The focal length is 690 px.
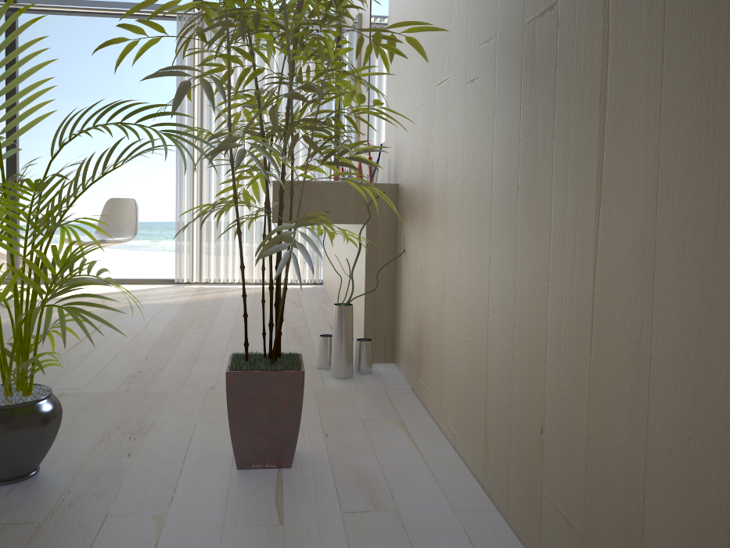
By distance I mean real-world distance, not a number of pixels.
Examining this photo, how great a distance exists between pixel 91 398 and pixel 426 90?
5.19 ft

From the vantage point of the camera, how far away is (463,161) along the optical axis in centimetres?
193

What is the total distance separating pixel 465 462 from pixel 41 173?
1455cm

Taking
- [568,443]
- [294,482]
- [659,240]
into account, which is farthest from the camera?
[294,482]

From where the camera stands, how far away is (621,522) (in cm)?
108

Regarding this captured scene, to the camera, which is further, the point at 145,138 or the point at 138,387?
the point at 145,138

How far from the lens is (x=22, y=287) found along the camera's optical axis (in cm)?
169

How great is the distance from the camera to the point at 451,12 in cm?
207

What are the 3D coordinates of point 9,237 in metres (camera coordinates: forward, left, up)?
(1.66, 0.86, 0.09)

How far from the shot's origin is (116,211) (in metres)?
5.02

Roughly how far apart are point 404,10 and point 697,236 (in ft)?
7.28

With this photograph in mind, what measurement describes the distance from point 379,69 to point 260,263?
2266mm

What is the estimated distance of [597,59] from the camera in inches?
44.6

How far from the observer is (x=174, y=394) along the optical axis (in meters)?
2.49

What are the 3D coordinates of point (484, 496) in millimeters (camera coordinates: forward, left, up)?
(1708, -289, -535)

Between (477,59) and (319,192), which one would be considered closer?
(477,59)

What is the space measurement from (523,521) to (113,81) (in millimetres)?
15131

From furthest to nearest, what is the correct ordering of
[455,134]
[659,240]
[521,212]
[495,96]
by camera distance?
[455,134] → [495,96] → [521,212] → [659,240]

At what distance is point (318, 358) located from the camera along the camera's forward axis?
9.54ft

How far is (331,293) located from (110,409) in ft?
7.92

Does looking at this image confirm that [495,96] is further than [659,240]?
Yes

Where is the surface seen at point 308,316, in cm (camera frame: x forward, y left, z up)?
(412, 33, -25)

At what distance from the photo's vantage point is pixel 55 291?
1691 mm
